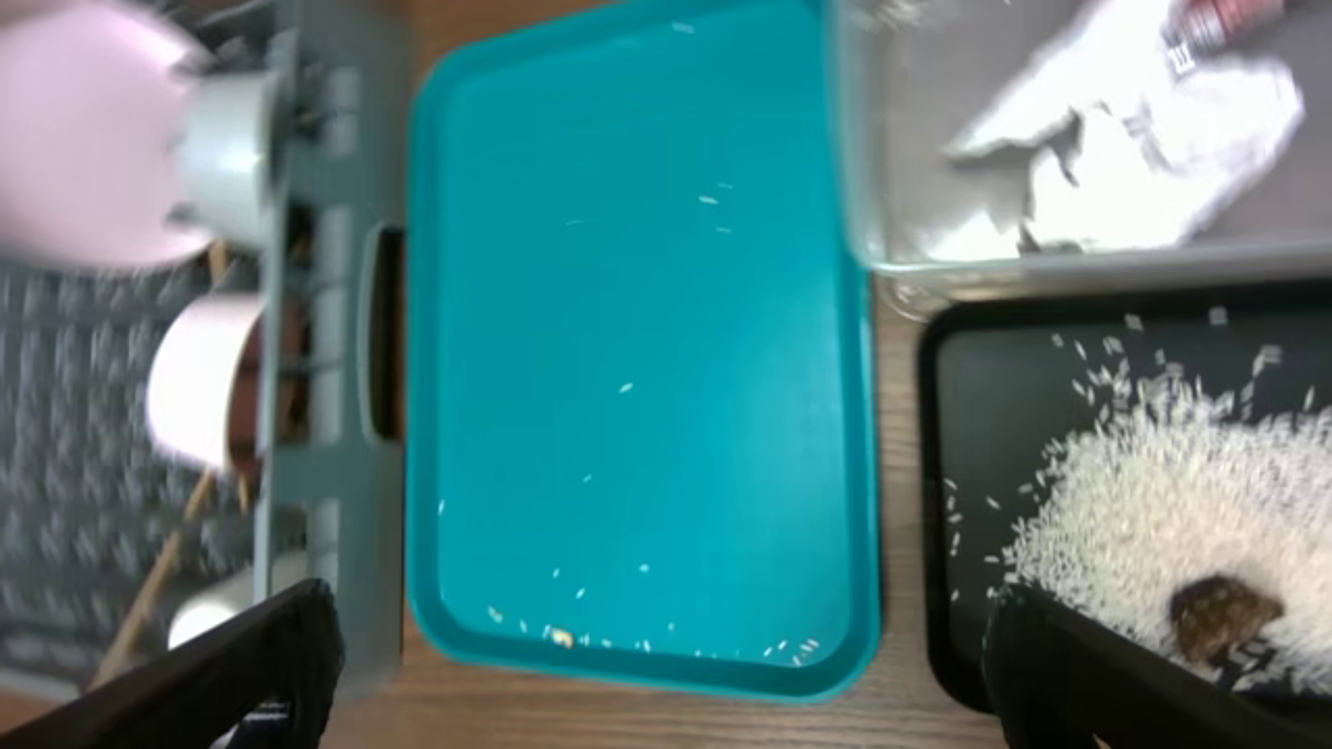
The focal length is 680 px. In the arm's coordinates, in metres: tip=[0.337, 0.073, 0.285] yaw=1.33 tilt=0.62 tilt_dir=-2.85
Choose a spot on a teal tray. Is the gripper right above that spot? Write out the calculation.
Teal tray: at (646, 492)
Where the gripper would land: (844, 483)
Offset right in the image ~ -0.116 m
Offset up in the image ~ -0.009 m
Image right, in the arm's axes = (cos(yaw), sin(yaw)) = (cos(1.33), sin(1.33)) = (0.238, 0.971)
Image up, in the arm's axes = (-sin(yaw), cos(yaw)) = (-0.971, 0.238)
Move = offset right * image right + offset up * image up = -0.116 * (0.238, 0.971) + (-0.009) * (-0.971, 0.238) = (-0.019, -0.115) m
New position = tip + move = (0.337, 0.073) + (-0.019, -0.115) = (0.318, -0.042) m
Length of the move = sqrt((-0.019)**2 + (-0.115)**2) = 0.117 m
Lined up (within 0.02 m)? 0.117 >= 0.02, so no
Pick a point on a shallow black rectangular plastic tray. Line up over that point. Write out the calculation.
Shallow black rectangular plastic tray: at (995, 373)
Where the gripper would land: (844, 483)
Offset right in the image ~ 0.076 m
Offset up in the image ~ 0.057 m
Image right, in the arm's axes = (cos(yaw), sin(yaw)) = (cos(1.33), sin(1.33)) = (0.238, 0.971)
Image up, in the arm's axes = (-sin(yaw), cos(yaw)) = (-0.971, 0.238)
Move = offset right * image right + offset up * image up = 0.076 * (0.238, 0.971) + 0.057 * (-0.971, 0.238) = (-0.037, 0.087) m
New position = tip + move = (0.337, 0.073) + (-0.037, 0.087) = (0.300, 0.160) m
Length of the move = sqrt((-0.037)**2 + 0.087**2) = 0.095 m
Lined up to begin with (within 0.02 m)? 0.095 >= 0.02, so no
